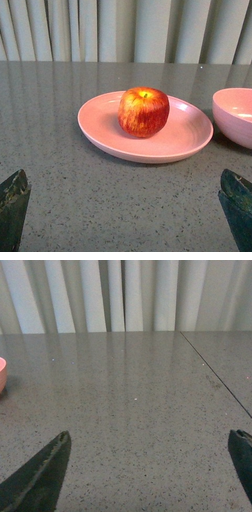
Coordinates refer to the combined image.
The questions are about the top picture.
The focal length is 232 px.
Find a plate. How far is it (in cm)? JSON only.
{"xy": [100, 124], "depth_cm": 35.7}
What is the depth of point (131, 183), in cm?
25.8
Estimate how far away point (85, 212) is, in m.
0.222
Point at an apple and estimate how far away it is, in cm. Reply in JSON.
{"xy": [144, 112], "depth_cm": 29.5}
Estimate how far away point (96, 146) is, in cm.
31.7
